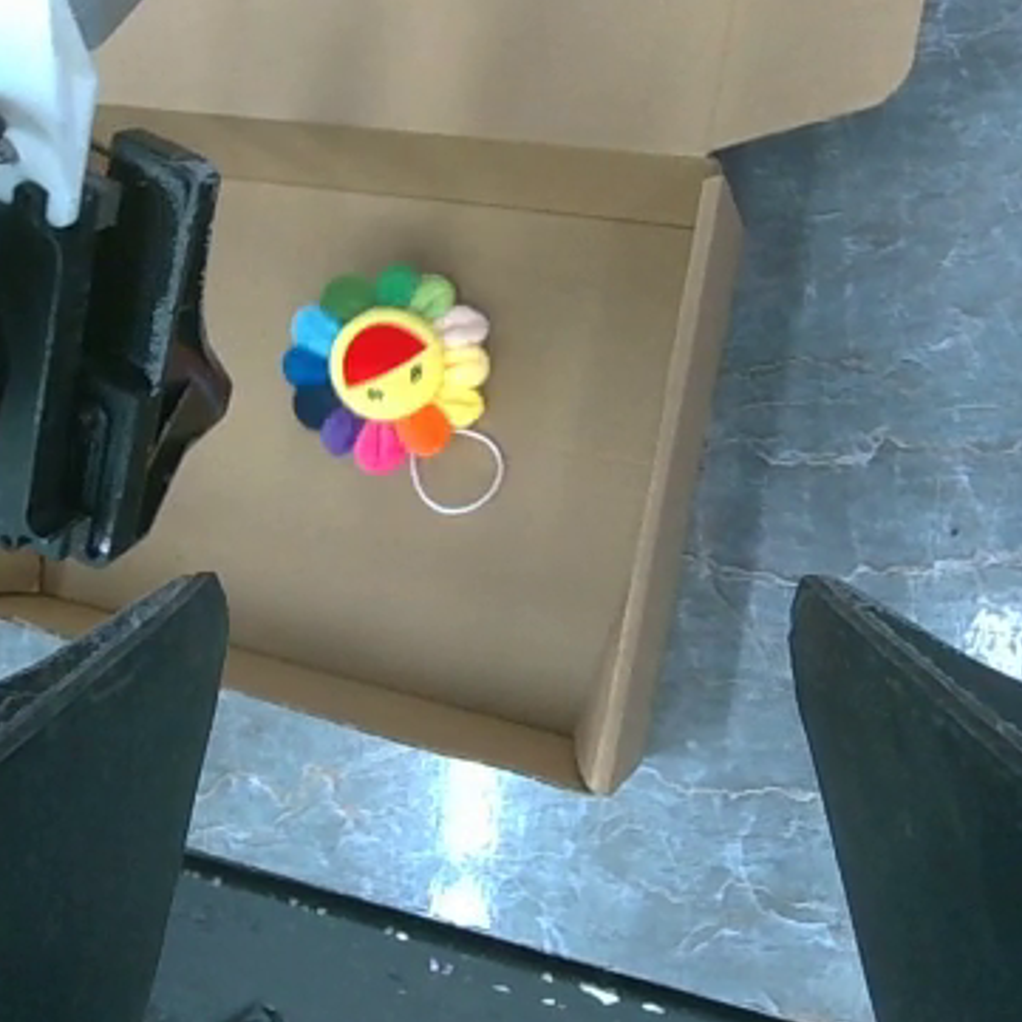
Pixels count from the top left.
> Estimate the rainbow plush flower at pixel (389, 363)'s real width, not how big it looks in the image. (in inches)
2.6 inches
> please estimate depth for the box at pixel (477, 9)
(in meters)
0.346 meters
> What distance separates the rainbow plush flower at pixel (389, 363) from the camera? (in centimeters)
37.7 centimeters
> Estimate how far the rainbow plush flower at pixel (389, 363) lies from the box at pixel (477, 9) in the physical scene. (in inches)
4.6 inches
